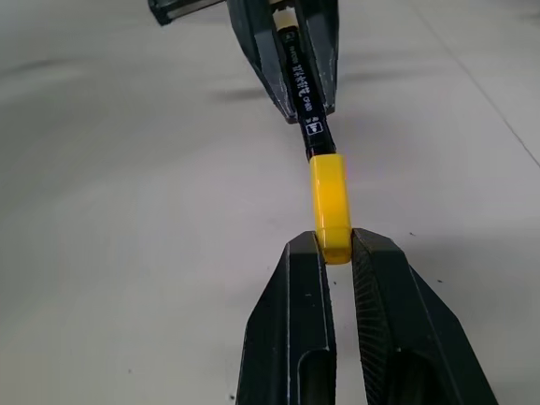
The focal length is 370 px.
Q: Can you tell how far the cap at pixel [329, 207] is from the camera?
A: 0.099m
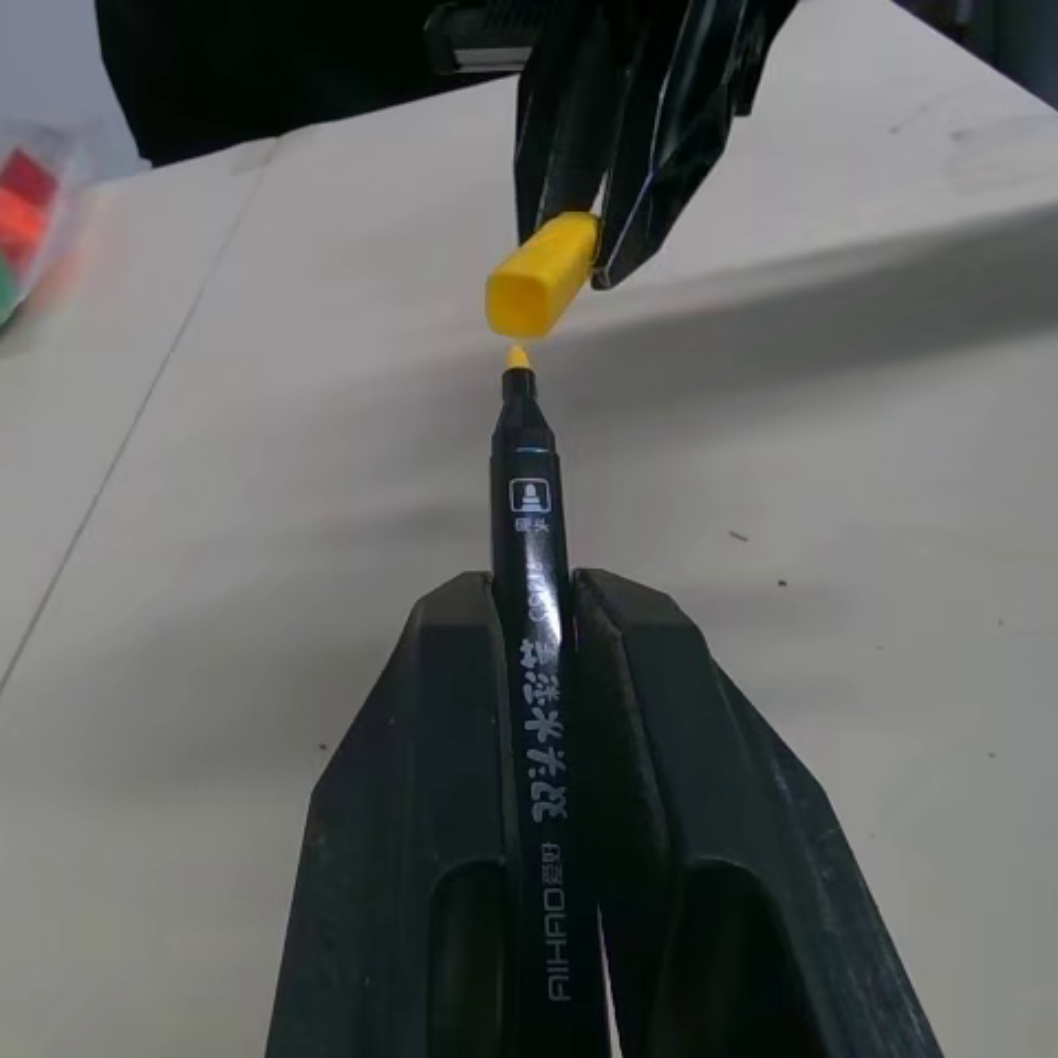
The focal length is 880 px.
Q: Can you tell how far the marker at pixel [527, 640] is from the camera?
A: 0.087m
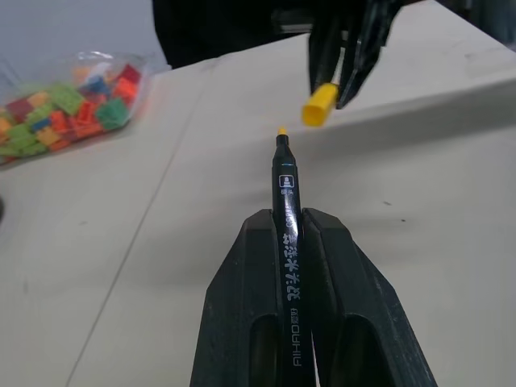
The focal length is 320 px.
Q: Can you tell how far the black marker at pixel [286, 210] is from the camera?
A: 0.093m
